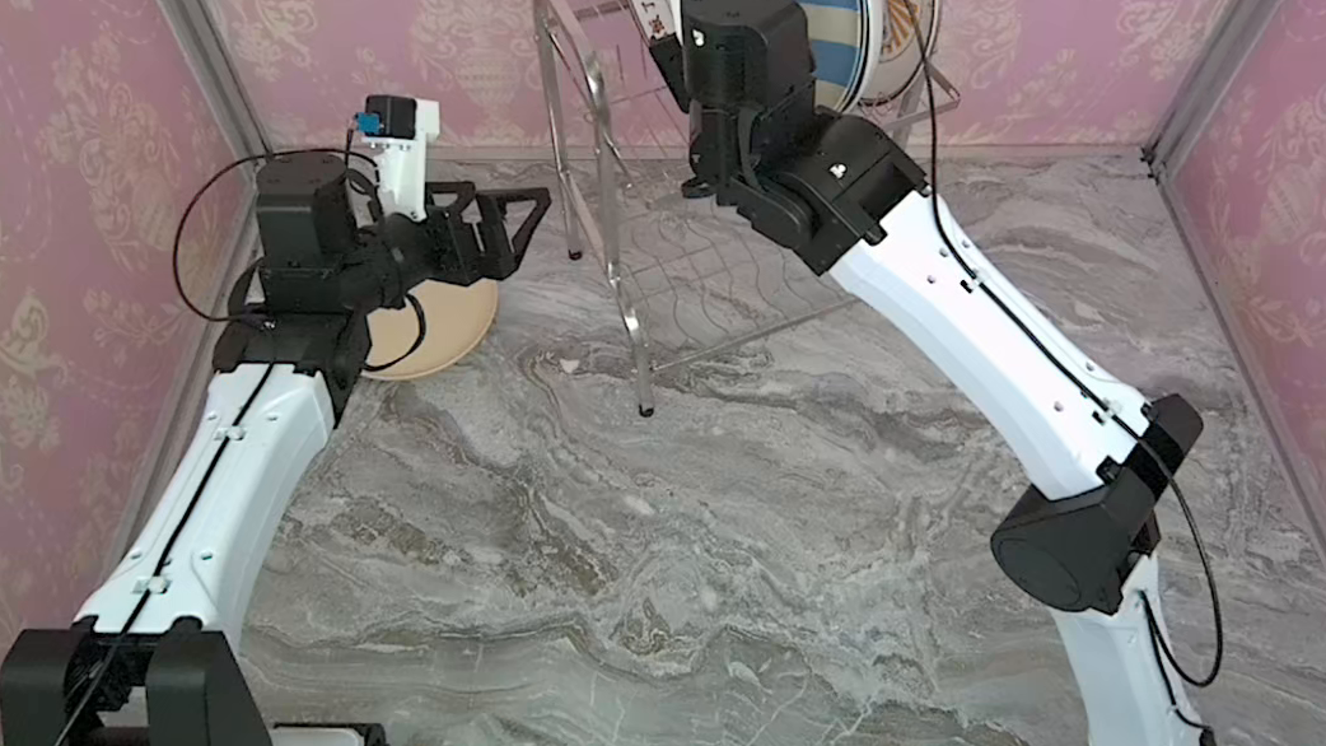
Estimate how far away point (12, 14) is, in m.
0.82
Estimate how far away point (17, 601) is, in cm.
81.6
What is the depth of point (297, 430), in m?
0.55
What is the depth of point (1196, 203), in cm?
121.8
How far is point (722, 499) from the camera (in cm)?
93.8
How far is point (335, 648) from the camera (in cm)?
85.1
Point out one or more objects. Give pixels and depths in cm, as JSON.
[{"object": "cream plate", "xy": [421, 334], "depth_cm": 73.5}]
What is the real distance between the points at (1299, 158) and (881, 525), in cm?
61.2
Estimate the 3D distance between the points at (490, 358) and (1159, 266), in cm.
79.0
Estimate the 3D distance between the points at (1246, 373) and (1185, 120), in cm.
32.7
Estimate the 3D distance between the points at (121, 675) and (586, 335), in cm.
64.0
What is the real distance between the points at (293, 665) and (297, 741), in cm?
29.5
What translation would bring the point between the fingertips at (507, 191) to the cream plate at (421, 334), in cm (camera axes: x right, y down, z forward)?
-5.6, 11.4, -6.6
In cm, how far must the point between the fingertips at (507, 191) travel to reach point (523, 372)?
29.9
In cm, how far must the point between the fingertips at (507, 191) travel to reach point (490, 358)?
29.9
